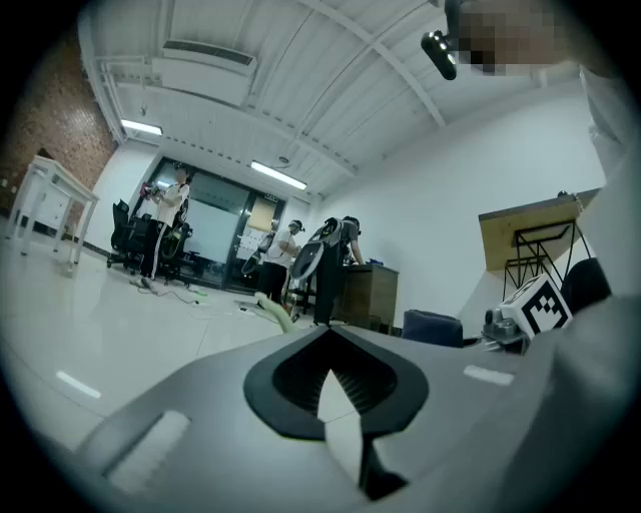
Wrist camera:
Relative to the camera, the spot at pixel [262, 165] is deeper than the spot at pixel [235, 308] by 0.84 metres.
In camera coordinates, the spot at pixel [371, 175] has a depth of 2.49 metres.
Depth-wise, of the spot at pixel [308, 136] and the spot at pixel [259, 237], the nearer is the spot at pixel [308, 136].
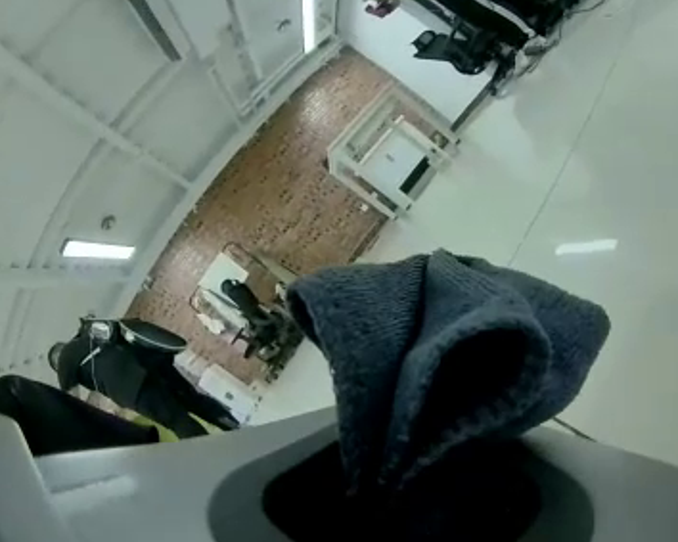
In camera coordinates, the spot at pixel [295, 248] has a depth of 4.27 metres.
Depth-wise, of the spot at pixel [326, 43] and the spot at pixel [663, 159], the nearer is the spot at pixel [663, 159].
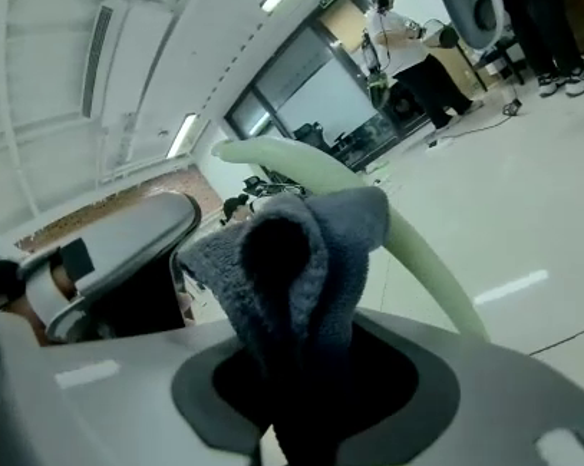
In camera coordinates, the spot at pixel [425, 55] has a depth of 1.20 metres.
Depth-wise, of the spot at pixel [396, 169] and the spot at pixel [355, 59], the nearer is the spot at pixel [396, 169].
